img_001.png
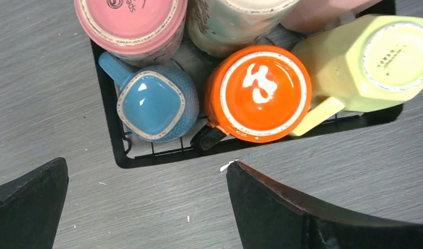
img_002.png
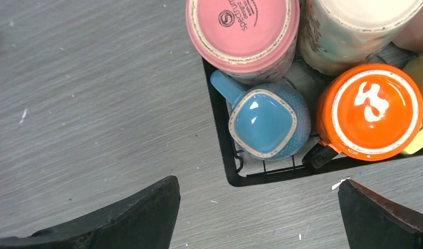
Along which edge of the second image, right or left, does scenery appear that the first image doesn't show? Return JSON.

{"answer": "left"}

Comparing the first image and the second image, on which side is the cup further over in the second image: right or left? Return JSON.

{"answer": "right"}

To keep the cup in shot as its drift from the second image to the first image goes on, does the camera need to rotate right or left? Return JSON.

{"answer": "left"}

